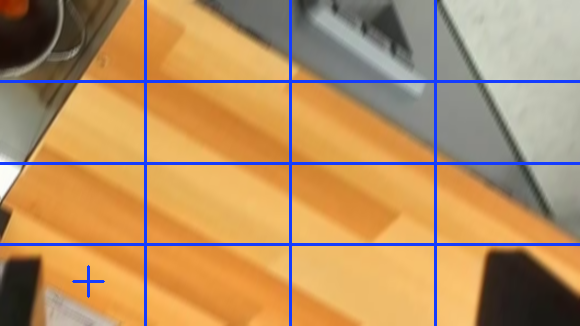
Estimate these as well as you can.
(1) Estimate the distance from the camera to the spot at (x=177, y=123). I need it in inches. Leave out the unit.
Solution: 19.6
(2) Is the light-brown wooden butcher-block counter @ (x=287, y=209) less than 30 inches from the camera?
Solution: yes
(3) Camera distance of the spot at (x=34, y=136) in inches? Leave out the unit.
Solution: 21.2
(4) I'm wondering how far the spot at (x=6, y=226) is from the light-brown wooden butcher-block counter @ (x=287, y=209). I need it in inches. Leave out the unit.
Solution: 7.4
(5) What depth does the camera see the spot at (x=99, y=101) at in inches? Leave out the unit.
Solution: 19.2
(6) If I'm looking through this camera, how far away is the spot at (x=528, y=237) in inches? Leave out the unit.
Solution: 21.6
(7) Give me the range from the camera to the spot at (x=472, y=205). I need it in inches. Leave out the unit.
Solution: 21.0
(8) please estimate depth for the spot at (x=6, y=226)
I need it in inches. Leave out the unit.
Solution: 20.3
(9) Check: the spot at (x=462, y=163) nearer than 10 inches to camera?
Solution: no
